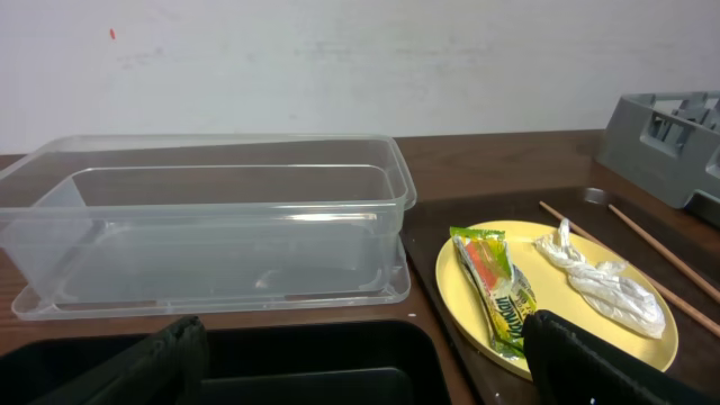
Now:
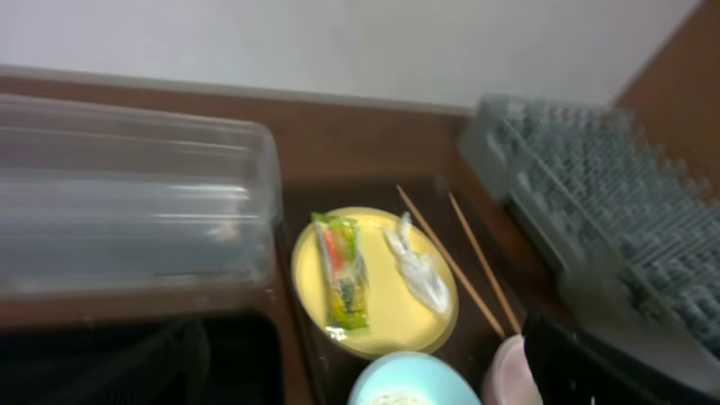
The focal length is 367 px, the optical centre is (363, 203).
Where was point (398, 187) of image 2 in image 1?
[542, 203]
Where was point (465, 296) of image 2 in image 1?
[679, 315]
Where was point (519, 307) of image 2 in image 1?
out of view
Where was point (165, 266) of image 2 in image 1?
[297, 287]
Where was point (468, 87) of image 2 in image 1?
[594, 101]
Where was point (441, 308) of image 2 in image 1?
[657, 327]
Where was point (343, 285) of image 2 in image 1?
[504, 305]
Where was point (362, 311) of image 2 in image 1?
hidden
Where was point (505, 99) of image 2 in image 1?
[651, 97]
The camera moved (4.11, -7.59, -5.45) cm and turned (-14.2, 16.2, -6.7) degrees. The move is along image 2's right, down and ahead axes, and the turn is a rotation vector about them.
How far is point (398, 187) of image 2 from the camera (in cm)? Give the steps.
Match in image 1: (542, 203)
Lens distortion: small
Without the rotation = (542, 203) rotated by (14.2, -16.2, 6.7) degrees = (433, 128)
Parallax in y = 128 - 187 = -59 px
Pixels from centre = 128 - 203 = -75 px
Depth = (focal length × move down - pixels from centre × move ahead) / parallax = (367 × (-7.59) - (-75) × (-5.45)) / (-59) = (-2785.53 - 408.75) / (-59) = -3194.28 / (-59) = 54.1 cm
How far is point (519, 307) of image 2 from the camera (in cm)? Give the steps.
Match in image 1: out of view, so can't triangulate
Estimated depth ≈ 45.2 cm
